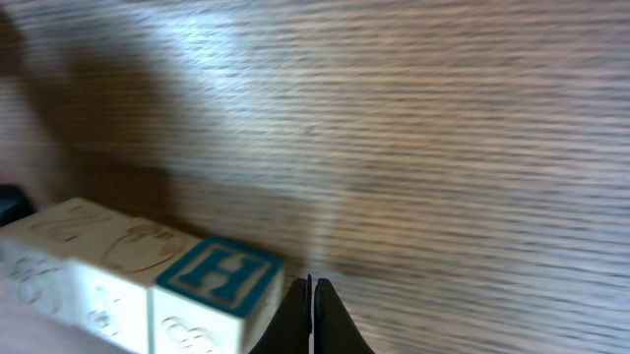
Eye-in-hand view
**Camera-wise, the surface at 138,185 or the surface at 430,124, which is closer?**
The surface at 430,124.

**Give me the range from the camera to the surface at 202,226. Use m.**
About 0.115 metres.

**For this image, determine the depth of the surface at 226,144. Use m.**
About 0.101 metres.

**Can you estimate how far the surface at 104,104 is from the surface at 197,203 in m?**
About 0.047 metres.

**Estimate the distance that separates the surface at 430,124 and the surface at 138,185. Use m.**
About 0.102 metres.

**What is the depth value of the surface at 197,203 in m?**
About 0.112 metres.

